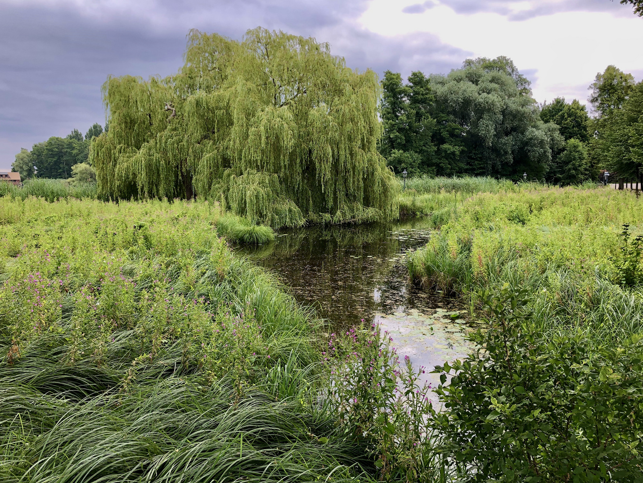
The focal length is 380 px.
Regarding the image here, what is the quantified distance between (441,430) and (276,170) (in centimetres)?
1337

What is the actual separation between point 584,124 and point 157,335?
53622 mm

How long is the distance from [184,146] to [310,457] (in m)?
15.0

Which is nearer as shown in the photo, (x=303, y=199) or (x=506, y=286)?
(x=506, y=286)

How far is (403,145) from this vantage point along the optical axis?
37317mm

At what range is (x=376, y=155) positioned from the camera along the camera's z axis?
1592 centimetres

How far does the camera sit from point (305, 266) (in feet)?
29.8

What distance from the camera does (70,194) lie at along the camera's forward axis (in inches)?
625

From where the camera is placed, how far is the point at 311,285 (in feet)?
24.3

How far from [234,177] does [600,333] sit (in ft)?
40.0

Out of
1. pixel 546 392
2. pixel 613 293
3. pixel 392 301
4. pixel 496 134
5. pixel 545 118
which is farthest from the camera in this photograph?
pixel 545 118

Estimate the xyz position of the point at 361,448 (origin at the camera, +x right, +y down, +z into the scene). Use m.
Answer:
(0.26, 1.32, 2.43)

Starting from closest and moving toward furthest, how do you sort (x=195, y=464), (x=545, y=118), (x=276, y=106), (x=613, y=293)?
(x=195, y=464) → (x=613, y=293) → (x=276, y=106) → (x=545, y=118)

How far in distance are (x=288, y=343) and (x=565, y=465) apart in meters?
2.80

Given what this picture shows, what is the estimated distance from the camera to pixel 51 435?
2127 millimetres

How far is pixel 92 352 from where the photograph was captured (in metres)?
3.13

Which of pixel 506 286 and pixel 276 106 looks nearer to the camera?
pixel 506 286

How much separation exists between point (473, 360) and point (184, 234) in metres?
6.47

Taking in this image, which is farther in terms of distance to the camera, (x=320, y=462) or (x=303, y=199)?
(x=303, y=199)

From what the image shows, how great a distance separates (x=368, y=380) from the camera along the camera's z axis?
2454 mm

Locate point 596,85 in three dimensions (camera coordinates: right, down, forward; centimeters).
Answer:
(2863, -1619, 3978)

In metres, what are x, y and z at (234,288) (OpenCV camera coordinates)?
(-1.34, 0.72, 5.88)

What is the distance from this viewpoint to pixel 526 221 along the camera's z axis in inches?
379
